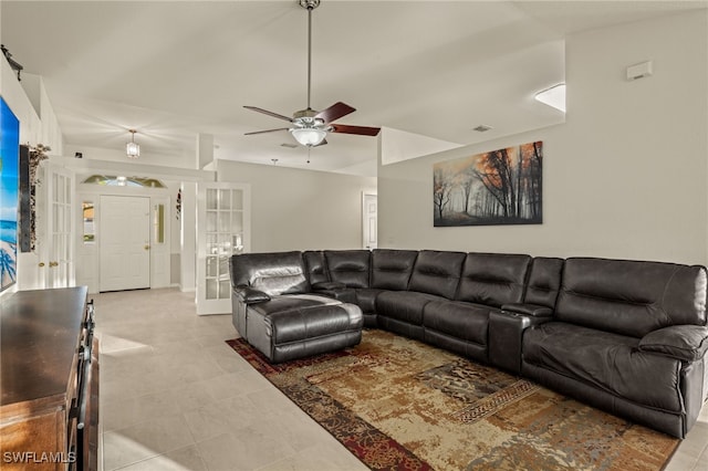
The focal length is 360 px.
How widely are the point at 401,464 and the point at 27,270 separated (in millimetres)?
3517

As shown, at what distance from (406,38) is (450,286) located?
258 centimetres

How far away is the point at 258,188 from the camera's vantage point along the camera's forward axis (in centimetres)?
661

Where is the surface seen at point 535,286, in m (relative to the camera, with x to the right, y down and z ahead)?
(1.68, 0.47, 3.33)

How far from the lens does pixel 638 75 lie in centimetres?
302

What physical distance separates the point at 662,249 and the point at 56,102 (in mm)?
6742

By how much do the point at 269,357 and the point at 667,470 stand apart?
2.75 meters

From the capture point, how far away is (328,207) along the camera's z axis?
745 centimetres

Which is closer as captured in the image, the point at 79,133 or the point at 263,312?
the point at 263,312

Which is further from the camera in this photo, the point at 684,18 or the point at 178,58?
the point at 178,58

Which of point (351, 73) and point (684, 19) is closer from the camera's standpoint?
point (684, 19)

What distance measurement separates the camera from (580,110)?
135 inches

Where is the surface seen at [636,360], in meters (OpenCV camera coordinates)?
(1.73, 0.77, 2.21)

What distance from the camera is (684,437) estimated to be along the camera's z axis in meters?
2.09

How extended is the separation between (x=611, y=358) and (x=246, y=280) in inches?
135

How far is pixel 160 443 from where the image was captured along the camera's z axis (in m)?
2.09

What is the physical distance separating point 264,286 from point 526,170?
3.16m

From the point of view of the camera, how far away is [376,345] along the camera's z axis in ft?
12.5

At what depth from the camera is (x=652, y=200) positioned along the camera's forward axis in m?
2.97

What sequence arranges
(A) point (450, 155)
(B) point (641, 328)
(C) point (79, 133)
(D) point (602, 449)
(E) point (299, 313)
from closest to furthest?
(D) point (602, 449) → (B) point (641, 328) → (E) point (299, 313) → (A) point (450, 155) → (C) point (79, 133)

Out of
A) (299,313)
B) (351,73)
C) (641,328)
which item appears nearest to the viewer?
(641,328)

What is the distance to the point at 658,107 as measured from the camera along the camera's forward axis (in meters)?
2.93

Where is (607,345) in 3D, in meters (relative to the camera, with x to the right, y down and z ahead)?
(1.68, 0.73, 2.39)
